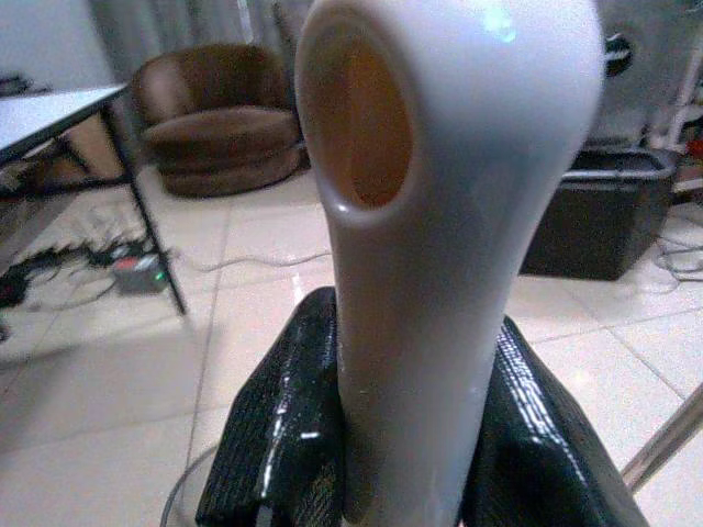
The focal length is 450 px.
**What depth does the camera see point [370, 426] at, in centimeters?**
6.0 centimeters

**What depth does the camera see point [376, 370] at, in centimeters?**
5.6 centimeters

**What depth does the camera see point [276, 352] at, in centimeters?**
6.6 centimeters

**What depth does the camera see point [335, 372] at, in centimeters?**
6.3 centimeters

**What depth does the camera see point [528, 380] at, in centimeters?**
6.1 centimeters

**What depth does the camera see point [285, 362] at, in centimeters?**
6.3 centimeters

